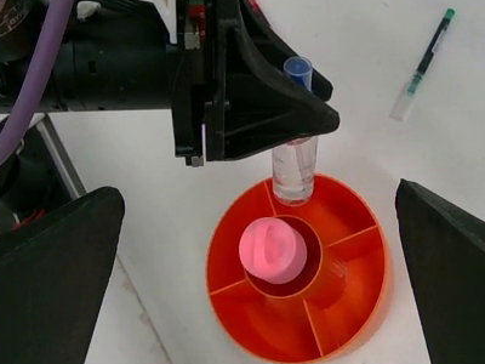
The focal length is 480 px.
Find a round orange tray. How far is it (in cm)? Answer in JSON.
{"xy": [317, 312], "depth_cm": 37.5}
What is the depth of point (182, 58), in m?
0.225
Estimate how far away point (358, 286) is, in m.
0.416
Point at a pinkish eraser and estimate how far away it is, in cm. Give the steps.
Location: (270, 250)
Endpoints: (243, 235), (304, 265)
Size in the image = √((304 − 243)² + (265 − 235)²) = 68 px
True size ≈ 4.8 cm
Distance = focal length × true size / size in the image = 480 × 4.8 / 68 = 33.9 cm
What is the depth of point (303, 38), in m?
0.582
